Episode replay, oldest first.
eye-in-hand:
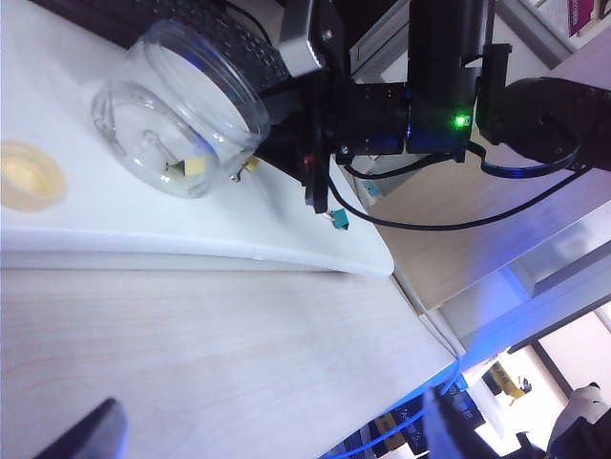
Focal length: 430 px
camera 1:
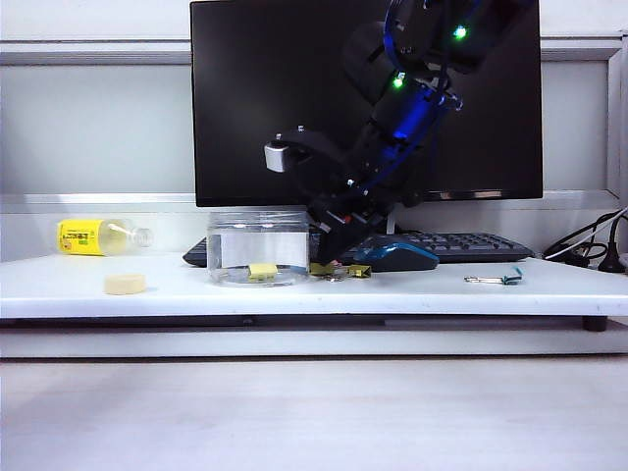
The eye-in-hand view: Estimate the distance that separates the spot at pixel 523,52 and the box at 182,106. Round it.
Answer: 33 inches
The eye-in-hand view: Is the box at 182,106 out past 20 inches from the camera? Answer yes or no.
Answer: No
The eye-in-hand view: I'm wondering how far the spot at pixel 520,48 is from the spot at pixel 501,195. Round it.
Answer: 14 inches
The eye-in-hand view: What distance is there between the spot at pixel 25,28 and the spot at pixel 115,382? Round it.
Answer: 9 inches
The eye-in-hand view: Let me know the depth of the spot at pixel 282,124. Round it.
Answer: 14 inches
